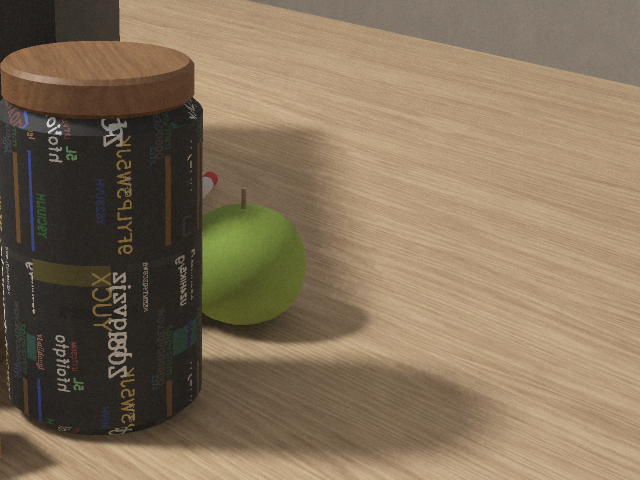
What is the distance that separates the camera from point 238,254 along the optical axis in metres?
0.619

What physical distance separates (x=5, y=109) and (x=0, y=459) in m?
0.135

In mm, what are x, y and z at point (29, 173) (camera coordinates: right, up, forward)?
(-109, 25, 504)

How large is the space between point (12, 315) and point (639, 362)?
28.8 centimetres

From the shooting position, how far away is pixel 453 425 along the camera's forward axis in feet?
1.835

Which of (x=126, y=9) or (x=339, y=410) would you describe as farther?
(x=126, y=9)

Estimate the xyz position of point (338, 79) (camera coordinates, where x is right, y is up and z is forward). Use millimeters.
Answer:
(16, 139, 1158)

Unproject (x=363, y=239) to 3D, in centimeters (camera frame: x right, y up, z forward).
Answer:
(2.5, 0.0, 77.3)

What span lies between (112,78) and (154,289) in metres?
0.085

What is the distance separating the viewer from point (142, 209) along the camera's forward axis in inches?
20.02

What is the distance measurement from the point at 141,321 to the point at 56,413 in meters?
0.052

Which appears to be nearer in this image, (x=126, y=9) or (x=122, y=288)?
(x=122, y=288)

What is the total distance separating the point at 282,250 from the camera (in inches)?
24.69

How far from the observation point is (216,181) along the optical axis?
0.854 m

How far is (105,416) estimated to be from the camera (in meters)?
0.532

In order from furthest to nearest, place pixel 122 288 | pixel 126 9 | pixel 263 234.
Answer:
1. pixel 126 9
2. pixel 263 234
3. pixel 122 288

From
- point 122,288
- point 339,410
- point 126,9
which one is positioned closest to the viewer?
point 122,288

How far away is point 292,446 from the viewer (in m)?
0.538

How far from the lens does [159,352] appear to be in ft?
1.748

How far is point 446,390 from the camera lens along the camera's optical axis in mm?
590

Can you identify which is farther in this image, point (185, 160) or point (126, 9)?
point (126, 9)

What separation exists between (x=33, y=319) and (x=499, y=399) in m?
0.203

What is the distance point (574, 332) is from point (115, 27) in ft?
1.228
